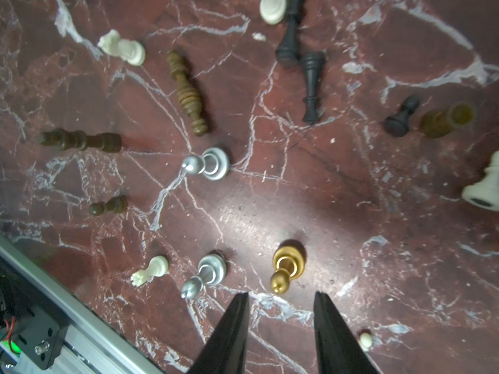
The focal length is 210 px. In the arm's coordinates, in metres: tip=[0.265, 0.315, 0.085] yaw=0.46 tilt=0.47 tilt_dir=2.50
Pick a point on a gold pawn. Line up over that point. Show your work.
Gold pawn: at (286, 266)
Going straight down, the gripper lands at: (300, 250)
Offset right in the image ≈ -0.009 m
Offset up in the image ≈ -0.010 m
Image right, in the arm's axes = (cos(yaw), sin(yaw)) = (cos(0.46), sin(0.46)) = (0.896, 0.444)
Image up, in the arm's axes = (-sin(yaw), cos(yaw)) = (-0.444, 0.896)
Move = offset right × image right + offset up × image up = -0.009 × (0.896, 0.444) + (-0.010) × (-0.444, 0.896) = (-0.004, -0.013) m
Target = tip + move = (0.265, 0.315) + (-0.004, -0.013) = (0.261, 0.302) m
Distance to move = √((-0.004)² + (-0.013)²) = 0.014 m
Already lined up (within 0.02 m)? 0.014 < 0.02, so yes
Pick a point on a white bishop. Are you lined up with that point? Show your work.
White bishop: at (491, 180)
Going straight down, the gripper lands at: (300, 250)
Offset right in the image ≈ 0.115 m
Offset up in the image ≈ 0.051 m
Image right, in the arm's axes = (cos(yaw), sin(yaw)) = (cos(0.46), sin(0.46)) = (0.896, 0.444)
Image up, in the arm's axes = (-sin(yaw), cos(yaw)) = (-0.444, 0.896)
Move = offset right × image right + offset up × image up = 0.115 × (0.896, 0.444) + 0.051 × (-0.444, 0.896) = (0.080, 0.097) m
Target = tip + move = (0.265, 0.315) + (0.080, 0.097) = (0.345, 0.412) m
Distance to move = √(0.080² + 0.097²) = 0.126 m
Lined up (within 0.02 m)? 0.126 ≥ 0.02, so no
